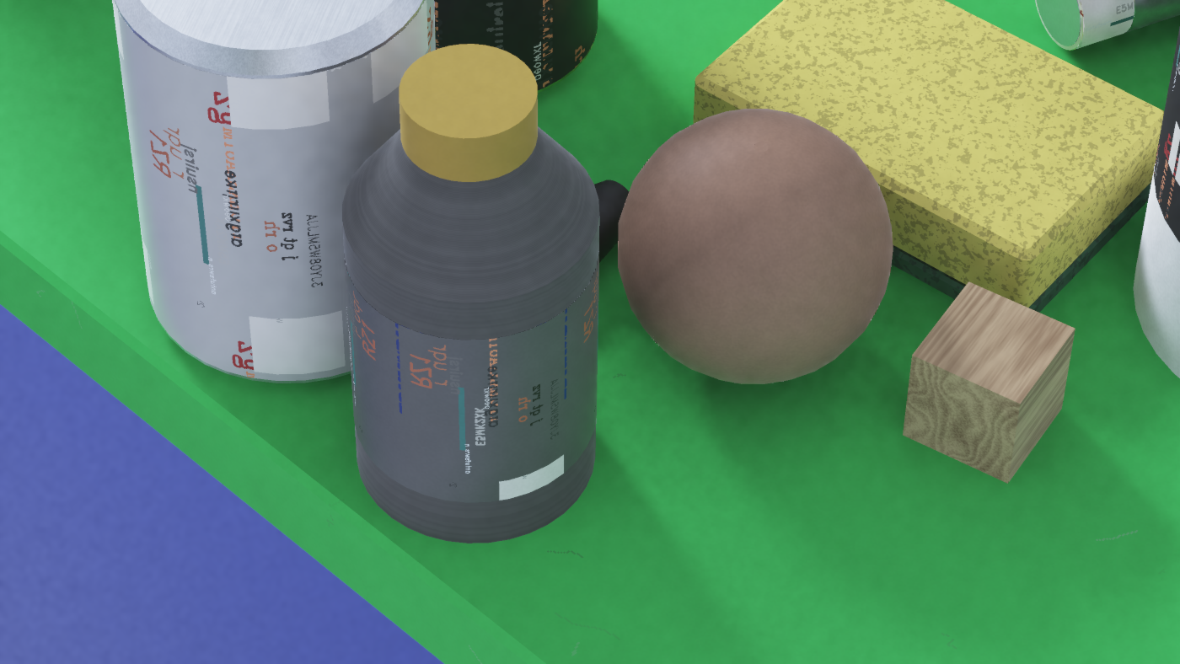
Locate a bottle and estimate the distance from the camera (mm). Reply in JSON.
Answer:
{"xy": [472, 306], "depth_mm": 737}

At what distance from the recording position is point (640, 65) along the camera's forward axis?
91.1cm

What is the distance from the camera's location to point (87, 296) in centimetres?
85.0

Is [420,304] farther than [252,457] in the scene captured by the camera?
No

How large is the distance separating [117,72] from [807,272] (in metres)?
0.222

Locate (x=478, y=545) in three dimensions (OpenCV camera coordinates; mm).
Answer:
(-26, 50, 796)

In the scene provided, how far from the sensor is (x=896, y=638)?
778 millimetres

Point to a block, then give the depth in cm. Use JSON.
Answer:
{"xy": [988, 382], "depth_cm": 79.4}

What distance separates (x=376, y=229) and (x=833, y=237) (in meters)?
0.114

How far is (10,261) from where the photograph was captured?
0.866m

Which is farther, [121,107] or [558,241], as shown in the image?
[121,107]

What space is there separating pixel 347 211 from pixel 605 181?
12.4cm

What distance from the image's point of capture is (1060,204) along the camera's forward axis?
0.836 metres

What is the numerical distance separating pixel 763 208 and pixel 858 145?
0.073 meters

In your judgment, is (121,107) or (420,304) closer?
(420,304)

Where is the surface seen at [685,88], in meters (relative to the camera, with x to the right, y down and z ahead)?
(0.026, -0.065, 0.905)

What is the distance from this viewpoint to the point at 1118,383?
2.734 ft

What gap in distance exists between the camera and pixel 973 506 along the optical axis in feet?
2.643

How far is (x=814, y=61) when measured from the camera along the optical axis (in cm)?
87.1
